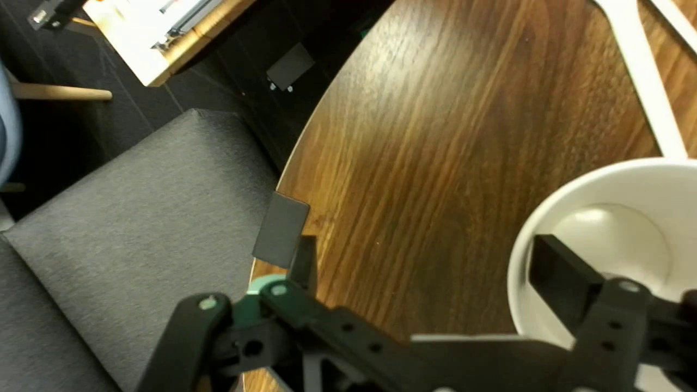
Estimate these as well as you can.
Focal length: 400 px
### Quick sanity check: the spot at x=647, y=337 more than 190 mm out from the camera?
No.

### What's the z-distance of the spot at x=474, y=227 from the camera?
26.0 cm.

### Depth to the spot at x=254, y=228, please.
97.4 cm.

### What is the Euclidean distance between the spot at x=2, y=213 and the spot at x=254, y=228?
100.6 cm.

